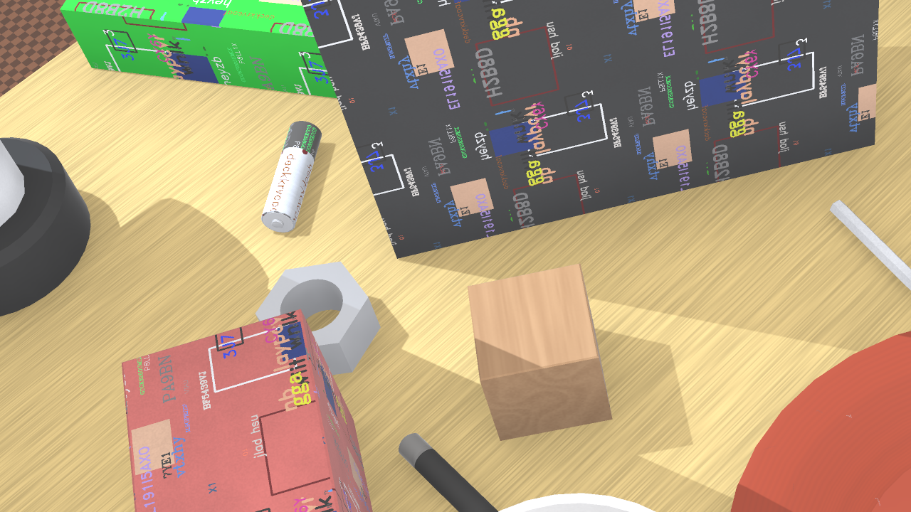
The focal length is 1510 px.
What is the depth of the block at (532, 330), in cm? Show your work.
Physical size ≈ 5.7 cm
Edges: (521, 275), (552, 430)
Size in pixels = √((552 − 521)² + (430 − 275)²) = 158 px
Distance = focal length × physical size ÷ size in pixels = 1510 × 5.7 ÷ 158 = 54.5 cm
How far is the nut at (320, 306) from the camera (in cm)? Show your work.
Physical size ≈ 4.3 cm
Edges: (280, 277), (370, 343)
Size in pixels = √((370 − 280)² + (343 − 277)²) = 112 px
Distance = focal length × physical size ÷ size in pixels = 1510 × 4.3 ÷ 112 = 58.0 cm
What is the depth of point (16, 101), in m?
0.71
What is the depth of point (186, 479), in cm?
47.3
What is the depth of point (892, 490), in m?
0.50
